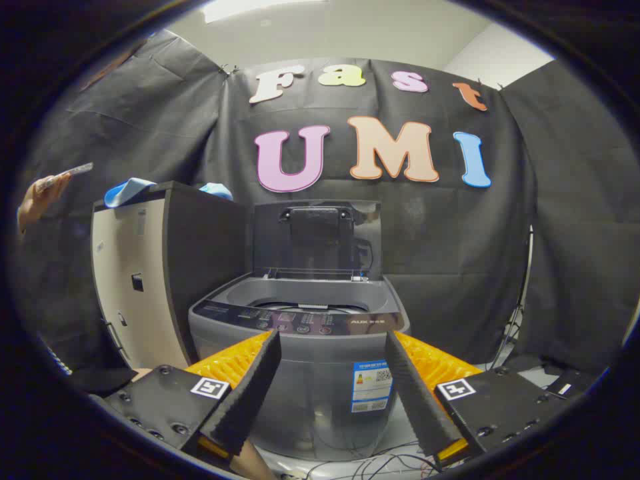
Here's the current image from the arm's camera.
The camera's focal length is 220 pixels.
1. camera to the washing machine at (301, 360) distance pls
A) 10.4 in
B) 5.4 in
A) 10.4 in
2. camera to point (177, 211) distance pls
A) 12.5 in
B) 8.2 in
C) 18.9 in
A) 12.5 in
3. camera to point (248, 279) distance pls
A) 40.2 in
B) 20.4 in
B) 20.4 in
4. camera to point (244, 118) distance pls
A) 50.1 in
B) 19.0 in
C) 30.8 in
C) 30.8 in
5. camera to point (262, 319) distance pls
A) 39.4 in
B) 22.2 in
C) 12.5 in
C) 12.5 in
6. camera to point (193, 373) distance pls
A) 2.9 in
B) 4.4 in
A) 2.9 in
